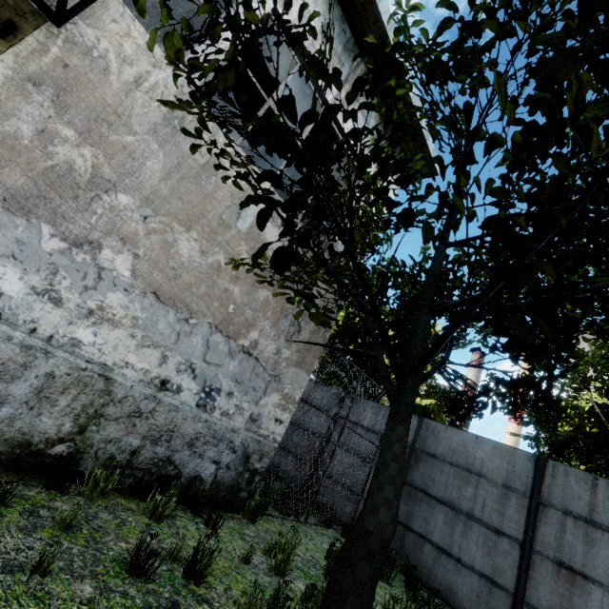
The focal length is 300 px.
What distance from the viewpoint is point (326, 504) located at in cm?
943

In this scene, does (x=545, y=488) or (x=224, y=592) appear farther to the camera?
(x=545, y=488)

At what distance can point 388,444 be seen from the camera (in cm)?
299

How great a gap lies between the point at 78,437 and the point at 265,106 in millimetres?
6096

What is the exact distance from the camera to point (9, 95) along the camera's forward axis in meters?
3.25

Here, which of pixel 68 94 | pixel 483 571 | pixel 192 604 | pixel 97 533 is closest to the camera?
pixel 192 604

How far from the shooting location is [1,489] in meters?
3.08

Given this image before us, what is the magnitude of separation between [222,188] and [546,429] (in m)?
13.9

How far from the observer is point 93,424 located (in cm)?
398

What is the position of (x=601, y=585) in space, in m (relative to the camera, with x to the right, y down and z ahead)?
(5.52, 5.22, 5.65)

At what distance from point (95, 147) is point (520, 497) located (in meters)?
10.3

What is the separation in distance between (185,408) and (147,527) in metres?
1.54

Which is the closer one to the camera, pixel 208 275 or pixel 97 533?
pixel 97 533

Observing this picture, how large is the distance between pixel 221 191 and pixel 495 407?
524 cm

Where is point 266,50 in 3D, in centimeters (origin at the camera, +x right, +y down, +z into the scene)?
(-103, -692, 830)

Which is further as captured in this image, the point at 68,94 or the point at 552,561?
the point at 552,561

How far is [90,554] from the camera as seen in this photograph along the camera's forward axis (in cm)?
285

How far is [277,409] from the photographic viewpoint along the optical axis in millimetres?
6180

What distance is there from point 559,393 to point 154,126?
22.2ft

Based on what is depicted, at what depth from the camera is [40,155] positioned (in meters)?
3.45

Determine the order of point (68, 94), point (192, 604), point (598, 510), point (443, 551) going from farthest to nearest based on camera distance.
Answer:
point (443, 551), point (598, 510), point (68, 94), point (192, 604)

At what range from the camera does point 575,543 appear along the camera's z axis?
6.10 metres

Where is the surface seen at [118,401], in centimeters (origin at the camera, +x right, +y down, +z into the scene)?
(-254, 132, 416)
